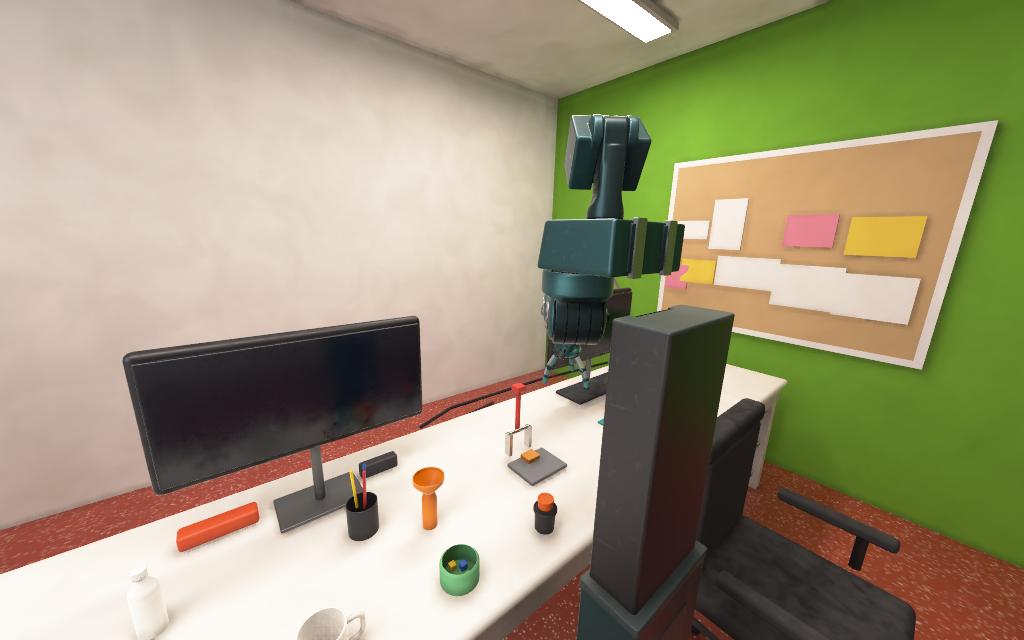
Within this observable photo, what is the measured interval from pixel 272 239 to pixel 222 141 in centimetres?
61.0

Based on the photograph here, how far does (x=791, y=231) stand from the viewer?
237.6cm

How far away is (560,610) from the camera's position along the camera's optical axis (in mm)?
1588

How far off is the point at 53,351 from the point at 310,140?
6.041 ft

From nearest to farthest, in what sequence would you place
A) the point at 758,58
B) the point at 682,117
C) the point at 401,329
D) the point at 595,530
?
the point at 595,530 → the point at 401,329 → the point at 758,58 → the point at 682,117

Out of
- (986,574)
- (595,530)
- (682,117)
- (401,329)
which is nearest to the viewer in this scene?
(595,530)

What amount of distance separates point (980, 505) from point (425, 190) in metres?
4.03

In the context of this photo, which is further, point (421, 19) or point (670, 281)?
point (670, 281)

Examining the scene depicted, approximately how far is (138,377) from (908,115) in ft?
11.27

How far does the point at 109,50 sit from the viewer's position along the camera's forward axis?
1845mm

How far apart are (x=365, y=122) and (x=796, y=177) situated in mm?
2994

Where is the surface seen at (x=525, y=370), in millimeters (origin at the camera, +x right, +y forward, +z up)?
(160, 4256, -597)

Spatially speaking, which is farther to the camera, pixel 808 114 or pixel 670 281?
pixel 670 281

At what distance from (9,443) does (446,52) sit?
142.44 inches

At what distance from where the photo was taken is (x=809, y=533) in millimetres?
2043

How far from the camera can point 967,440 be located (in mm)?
1942

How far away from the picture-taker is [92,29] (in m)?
1.80

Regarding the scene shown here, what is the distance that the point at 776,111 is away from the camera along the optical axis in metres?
2.39

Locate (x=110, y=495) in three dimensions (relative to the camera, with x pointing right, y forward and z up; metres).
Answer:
(-2.424, 2.172, -1.060)

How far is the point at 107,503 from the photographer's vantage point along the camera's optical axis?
212.8 centimetres

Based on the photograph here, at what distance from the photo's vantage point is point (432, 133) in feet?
9.83

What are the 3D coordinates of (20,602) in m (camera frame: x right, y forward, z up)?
(-1.126, 0.824, -0.647)

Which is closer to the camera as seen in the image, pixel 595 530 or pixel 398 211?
pixel 595 530
